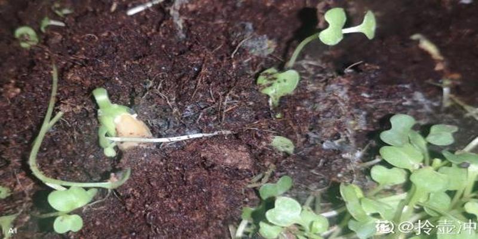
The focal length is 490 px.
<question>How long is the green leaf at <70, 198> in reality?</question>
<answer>approx. 0.5 inches</answer>
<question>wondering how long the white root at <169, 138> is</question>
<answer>approx. 1.3 inches</answer>
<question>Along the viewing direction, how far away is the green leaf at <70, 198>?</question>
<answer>approx. 4.7 inches</answer>
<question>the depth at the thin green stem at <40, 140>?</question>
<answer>approx. 4.8 inches</answer>
